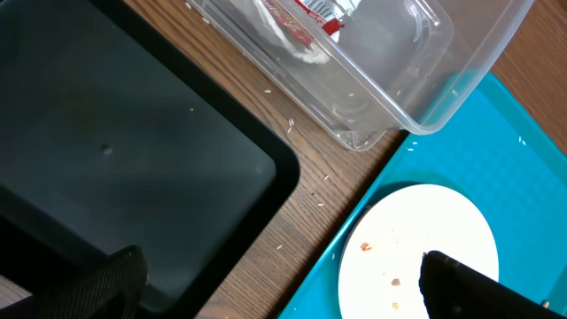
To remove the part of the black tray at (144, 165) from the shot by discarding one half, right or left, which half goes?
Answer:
left
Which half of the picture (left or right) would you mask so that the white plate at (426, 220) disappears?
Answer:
right
